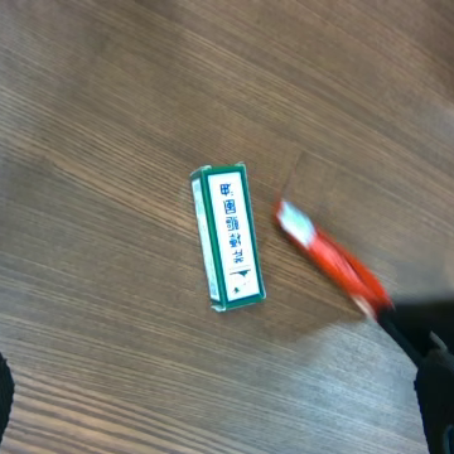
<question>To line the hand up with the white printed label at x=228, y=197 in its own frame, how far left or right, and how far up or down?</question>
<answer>right: 0.8 cm and down: 2.9 cm</answer>
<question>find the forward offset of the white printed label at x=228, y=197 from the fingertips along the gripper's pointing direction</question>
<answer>18.3 cm</answer>
